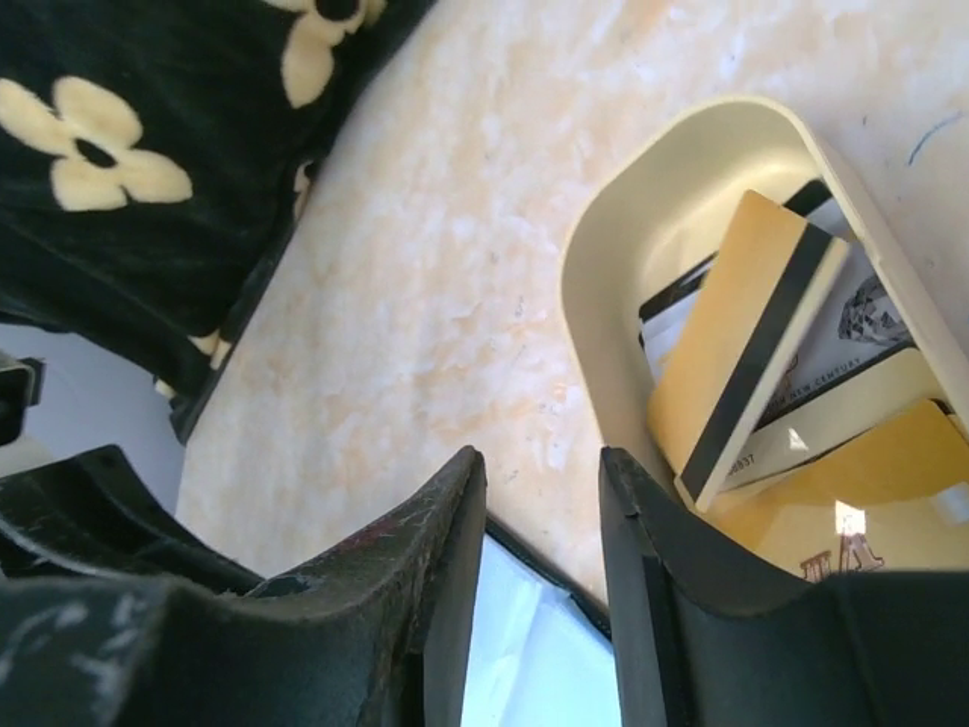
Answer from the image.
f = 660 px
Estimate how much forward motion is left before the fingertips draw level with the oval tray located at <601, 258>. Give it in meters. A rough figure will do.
0.11m.

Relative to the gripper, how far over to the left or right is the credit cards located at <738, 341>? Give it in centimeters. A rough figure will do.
Right 6cm.

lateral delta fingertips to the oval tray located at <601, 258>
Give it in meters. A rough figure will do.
Right 0.02m.

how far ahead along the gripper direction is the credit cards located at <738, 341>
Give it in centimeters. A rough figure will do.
5cm.

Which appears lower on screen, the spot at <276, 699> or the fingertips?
The spot at <276, 699>.

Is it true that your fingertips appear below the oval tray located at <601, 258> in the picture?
Yes.

